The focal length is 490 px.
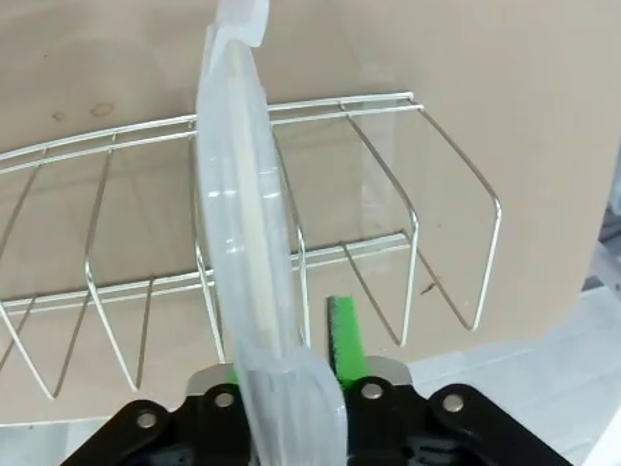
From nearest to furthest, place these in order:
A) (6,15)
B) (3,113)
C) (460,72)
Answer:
(6,15), (3,113), (460,72)

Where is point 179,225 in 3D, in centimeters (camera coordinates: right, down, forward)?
(-7.0, -0.4, 25.7)

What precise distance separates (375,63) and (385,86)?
0.044ft

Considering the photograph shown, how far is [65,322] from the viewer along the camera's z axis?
276mm

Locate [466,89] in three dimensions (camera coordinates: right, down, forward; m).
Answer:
(0.084, -0.077, 0.248)

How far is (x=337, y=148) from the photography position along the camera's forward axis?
0.827 ft

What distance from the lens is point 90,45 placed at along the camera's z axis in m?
0.198

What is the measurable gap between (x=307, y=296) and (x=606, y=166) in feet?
0.739

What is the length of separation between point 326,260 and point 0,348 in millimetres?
224

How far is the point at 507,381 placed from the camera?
4.771 feet

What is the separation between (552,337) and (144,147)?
169.6 cm

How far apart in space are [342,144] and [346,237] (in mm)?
58

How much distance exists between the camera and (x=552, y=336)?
1586 millimetres

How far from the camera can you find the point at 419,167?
269 mm

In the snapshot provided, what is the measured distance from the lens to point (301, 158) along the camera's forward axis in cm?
25.1

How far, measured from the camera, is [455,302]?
335 millimetres

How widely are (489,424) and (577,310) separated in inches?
73.66

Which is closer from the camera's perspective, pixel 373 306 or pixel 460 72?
pixel 460 72

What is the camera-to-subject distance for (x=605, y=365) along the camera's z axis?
1432mm

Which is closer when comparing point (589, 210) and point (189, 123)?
point (189, 123)

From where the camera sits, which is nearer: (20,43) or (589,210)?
(20,43)

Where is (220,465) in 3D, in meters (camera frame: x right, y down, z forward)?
(-0.017, 0.044, 0.086)

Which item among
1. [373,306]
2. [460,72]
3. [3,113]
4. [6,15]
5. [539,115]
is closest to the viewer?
[6,15]
